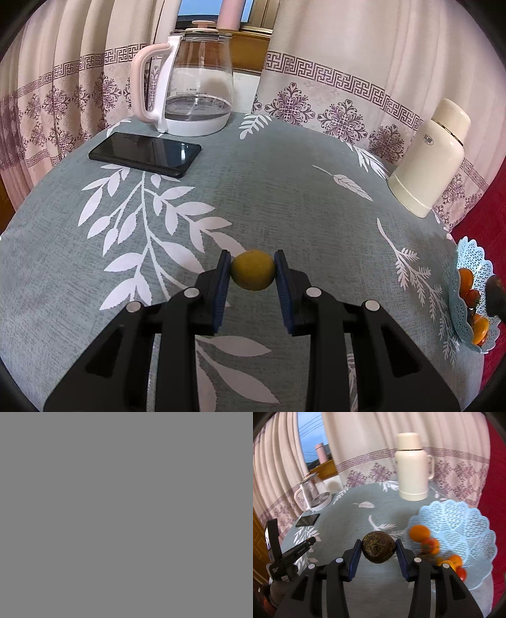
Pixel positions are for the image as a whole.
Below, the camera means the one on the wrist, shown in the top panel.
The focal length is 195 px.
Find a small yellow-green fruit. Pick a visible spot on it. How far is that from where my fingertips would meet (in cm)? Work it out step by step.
Where the fingertips would meet: pixel (250, 257), depth ≈ 13.1 cm
Small yellow-green fruit: pixel (252, 270), depth ≈ 10.9 cm
Ahead = object depth − fingertip depth = 10.9 − 13.1 = -2.2 cm
Right of the fingertips ≈ 0.1 cm
Down from the fingertips ≈ 0.1 cm
Straight-line distance = √(ahead² + right² + down²) = √((-2.2)² + 0.1² + 0.1²) = 2.2 cm
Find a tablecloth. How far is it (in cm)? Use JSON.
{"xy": [269, 197], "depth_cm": 22.7}
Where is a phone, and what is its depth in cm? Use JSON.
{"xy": [146, 154], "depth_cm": 22.9}
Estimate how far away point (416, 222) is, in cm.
26.9
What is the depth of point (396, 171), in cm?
32.7
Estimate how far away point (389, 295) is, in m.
0.155
